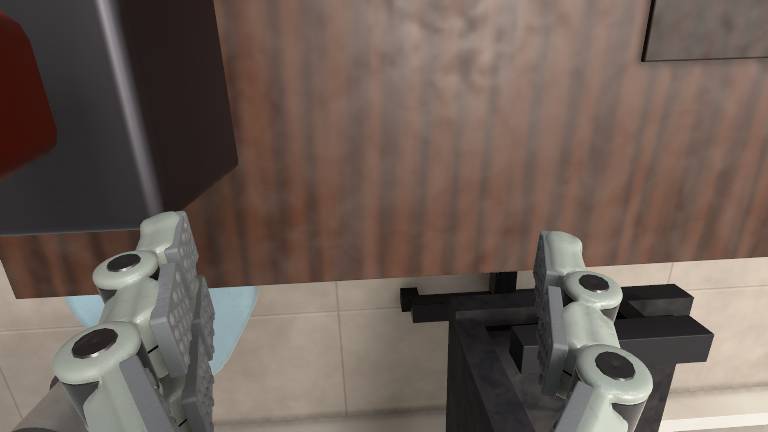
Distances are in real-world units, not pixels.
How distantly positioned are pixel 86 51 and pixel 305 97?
0.25 meters

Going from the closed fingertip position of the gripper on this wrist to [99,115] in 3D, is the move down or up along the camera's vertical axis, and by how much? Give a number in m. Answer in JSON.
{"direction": "up", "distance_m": 0.066}

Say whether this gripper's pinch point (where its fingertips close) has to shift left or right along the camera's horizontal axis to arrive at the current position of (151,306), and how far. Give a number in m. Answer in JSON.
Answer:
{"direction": "left", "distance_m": 0.047}

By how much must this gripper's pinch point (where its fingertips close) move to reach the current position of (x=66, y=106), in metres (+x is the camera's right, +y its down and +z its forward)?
(-0.152, -0.070, 0.056)

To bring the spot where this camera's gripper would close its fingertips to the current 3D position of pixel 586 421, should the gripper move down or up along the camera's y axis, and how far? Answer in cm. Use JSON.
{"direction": "down", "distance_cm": 2.4}

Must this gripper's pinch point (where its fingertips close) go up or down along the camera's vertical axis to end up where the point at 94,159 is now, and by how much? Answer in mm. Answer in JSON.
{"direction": "up", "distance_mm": 45}

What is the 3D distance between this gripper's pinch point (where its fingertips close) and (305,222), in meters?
0.35

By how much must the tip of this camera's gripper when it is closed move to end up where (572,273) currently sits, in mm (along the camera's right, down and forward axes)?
(60, 2, -26)

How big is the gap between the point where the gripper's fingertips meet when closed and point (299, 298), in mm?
1319

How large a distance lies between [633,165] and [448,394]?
704 mm

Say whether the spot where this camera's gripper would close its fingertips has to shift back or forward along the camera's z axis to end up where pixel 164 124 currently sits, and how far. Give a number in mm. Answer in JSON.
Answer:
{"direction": "forward", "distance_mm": 87}

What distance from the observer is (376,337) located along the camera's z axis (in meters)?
1.48

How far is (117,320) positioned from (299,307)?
138.0 centimetres

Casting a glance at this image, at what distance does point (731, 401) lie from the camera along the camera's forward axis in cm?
160.4

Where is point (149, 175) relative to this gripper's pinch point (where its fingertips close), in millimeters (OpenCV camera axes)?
(-121, -37, 72)

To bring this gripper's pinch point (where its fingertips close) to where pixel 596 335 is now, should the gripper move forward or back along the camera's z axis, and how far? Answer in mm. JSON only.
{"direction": "back", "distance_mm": 46}

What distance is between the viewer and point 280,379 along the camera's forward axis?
1516mm

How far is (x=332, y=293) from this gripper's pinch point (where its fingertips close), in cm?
129.6

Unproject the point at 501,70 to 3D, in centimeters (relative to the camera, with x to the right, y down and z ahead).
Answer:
(12.7, -15.7, 43.7)

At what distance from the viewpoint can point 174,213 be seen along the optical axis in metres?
0.13
